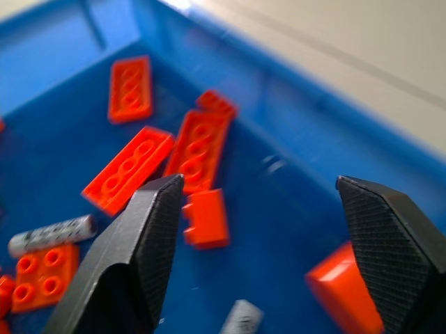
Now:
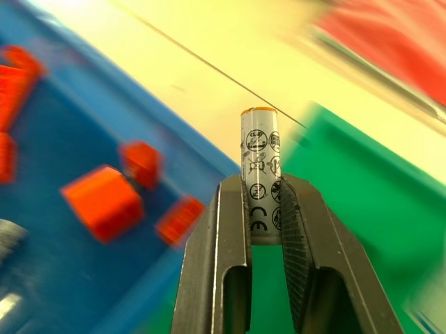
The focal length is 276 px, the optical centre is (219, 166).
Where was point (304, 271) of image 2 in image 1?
on the gripper
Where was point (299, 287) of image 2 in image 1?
on the gripper
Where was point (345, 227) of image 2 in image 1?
on the gripper
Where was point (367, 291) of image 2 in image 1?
on the gripper
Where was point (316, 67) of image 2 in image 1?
out of view
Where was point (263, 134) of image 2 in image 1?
out of view
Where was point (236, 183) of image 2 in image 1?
moved
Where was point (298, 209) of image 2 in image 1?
on the gripper
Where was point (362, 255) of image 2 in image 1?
on the gripper
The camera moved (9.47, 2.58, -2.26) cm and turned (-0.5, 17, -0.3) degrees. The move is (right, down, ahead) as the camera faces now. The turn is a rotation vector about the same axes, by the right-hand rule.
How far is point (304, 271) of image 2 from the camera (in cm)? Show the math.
Same point in image 1: it moves with the camera, so can't triangulate
Depth by eye ≈ 5.9 cm
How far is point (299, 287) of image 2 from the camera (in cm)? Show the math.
Same point in image 1: it moves with the camera, so can't triangulate
Depth by eye ≈ 6.2 cm
